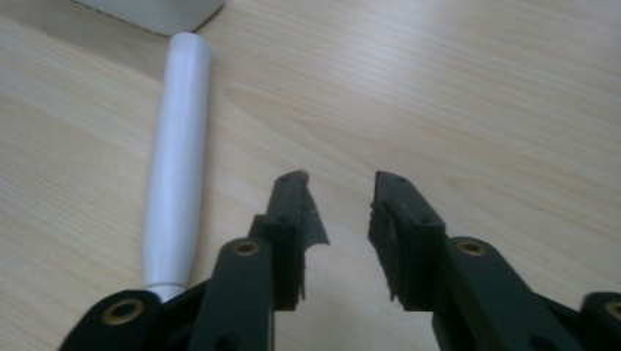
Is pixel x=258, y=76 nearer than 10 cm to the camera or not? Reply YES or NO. NO.
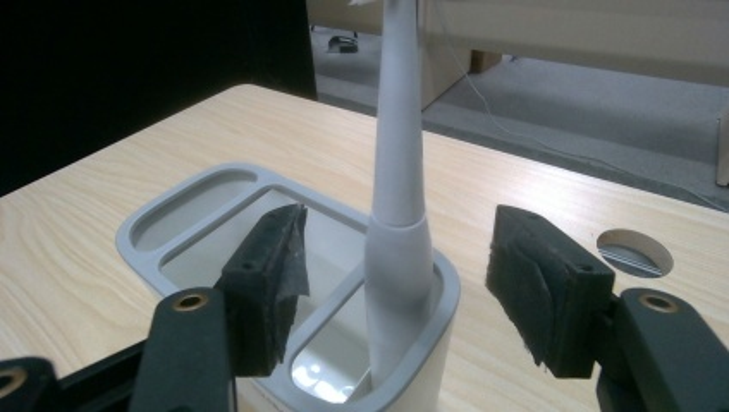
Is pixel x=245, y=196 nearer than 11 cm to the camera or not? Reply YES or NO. NO.
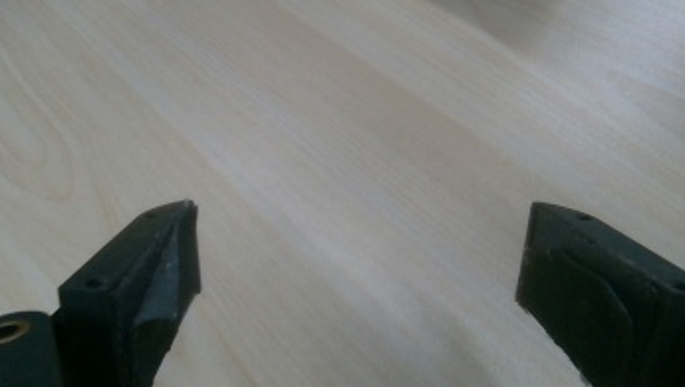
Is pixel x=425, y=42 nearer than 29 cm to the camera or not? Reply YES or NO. YES.
